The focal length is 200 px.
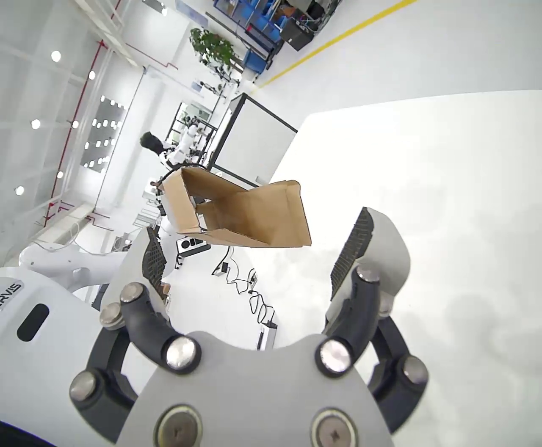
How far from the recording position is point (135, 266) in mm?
91

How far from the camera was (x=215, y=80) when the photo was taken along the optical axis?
5.79 metres

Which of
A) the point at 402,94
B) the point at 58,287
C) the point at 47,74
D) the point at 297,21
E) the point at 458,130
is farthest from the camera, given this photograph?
the point at 47,74

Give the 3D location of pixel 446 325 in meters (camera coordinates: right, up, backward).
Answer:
(0.232, -0.133, -0.238)

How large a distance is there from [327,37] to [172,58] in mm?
4646

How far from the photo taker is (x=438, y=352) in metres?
0.23

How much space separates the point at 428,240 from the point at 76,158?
805.3 centimetres

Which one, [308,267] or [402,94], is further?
[402,94]

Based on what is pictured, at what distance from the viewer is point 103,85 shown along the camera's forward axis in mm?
5243

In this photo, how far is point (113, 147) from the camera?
591.7 centimetres

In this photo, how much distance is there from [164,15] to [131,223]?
593.9 centimetres

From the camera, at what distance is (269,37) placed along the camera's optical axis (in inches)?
164.39

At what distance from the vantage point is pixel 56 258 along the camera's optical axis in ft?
1.52

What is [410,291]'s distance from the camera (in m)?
0.29

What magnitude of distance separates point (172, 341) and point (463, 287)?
0.34m

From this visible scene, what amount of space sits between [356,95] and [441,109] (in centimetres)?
167.1

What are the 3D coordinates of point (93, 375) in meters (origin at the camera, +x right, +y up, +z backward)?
(-0.055, -0.051, -0.063)

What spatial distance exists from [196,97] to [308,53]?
404.4cm

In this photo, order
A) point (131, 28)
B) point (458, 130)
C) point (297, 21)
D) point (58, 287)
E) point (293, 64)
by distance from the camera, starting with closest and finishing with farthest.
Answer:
point (458, 130) < point (58, 287) < point (297, 21) < point (293, 64) < point (131, 28)

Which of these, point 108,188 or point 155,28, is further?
point 108,188

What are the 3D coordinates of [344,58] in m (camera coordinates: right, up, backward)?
(0.890, 1.746, -2.081)

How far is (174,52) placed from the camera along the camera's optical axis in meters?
5.29

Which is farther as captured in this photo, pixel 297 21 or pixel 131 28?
pixel 131 28
